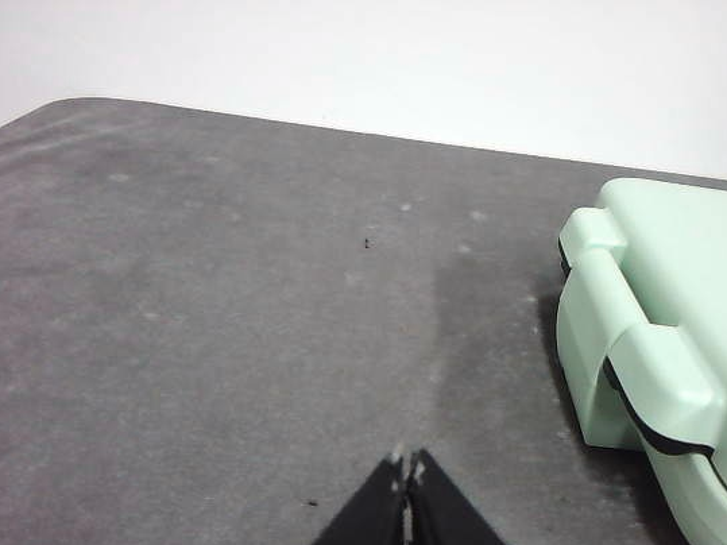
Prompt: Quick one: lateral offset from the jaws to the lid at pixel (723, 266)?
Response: 0.147 m right

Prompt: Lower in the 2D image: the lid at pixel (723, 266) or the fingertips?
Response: The fingertips

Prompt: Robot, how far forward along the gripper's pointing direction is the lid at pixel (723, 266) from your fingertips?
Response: About 0.176 m

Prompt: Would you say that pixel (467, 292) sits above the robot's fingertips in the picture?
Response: Yes

